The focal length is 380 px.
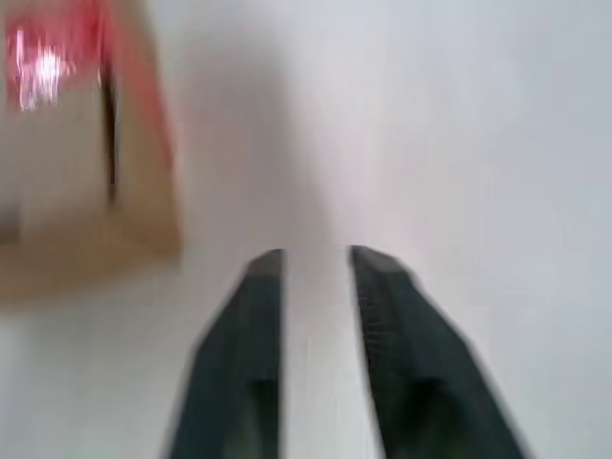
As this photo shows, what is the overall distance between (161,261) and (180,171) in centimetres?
4.9

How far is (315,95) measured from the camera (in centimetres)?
19.1

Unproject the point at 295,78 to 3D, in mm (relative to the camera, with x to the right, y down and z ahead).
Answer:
(-2, -78, 196)

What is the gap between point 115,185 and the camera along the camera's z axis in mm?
113

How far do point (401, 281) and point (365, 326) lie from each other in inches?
0.47

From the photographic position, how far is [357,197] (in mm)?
165

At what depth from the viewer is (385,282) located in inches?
2.92

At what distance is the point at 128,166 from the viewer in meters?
0.120

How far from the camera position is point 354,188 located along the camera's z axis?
0.548 feet

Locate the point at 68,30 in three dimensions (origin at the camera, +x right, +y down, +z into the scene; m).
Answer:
(-0.083, -0.072, 0.135)

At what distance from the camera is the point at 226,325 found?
0.068m

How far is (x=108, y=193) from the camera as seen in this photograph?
0.365 feet

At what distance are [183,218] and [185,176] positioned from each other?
0.88 inches

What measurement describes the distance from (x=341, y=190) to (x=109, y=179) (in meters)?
0.093

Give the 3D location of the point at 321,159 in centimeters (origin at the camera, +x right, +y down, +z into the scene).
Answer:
(1.0, -3.2, 17.6)

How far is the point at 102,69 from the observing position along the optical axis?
12.7cm
